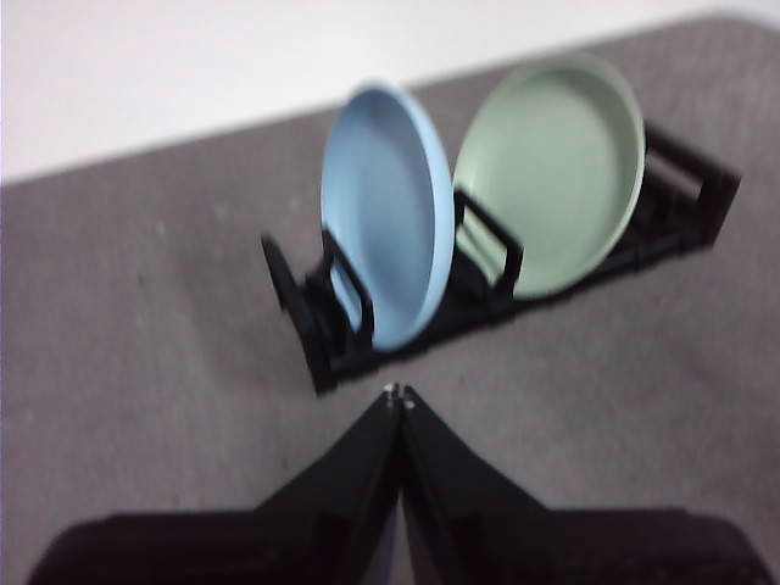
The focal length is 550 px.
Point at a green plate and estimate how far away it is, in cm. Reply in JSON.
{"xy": [551, 159], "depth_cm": 48.7}
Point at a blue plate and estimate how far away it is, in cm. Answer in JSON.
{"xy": [388, 207], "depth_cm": 44.0}
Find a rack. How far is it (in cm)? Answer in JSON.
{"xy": [689, 189], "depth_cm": 55.0}
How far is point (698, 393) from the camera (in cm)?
40.5
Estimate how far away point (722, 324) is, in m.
0.446
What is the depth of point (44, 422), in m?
0.429
